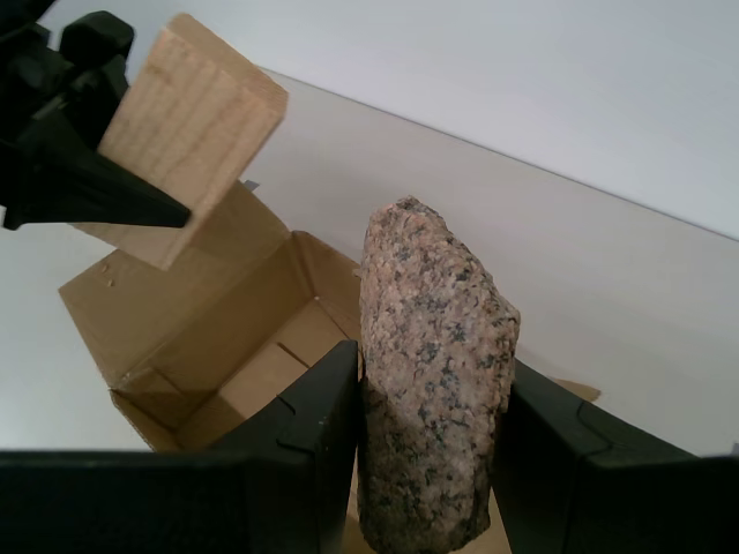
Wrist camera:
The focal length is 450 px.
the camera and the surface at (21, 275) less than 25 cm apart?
No.
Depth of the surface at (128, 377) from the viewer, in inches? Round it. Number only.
13
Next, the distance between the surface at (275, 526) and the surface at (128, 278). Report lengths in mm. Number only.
331
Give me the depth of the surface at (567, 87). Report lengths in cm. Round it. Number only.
48
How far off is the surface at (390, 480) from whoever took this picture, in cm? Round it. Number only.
8
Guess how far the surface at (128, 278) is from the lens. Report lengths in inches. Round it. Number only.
13
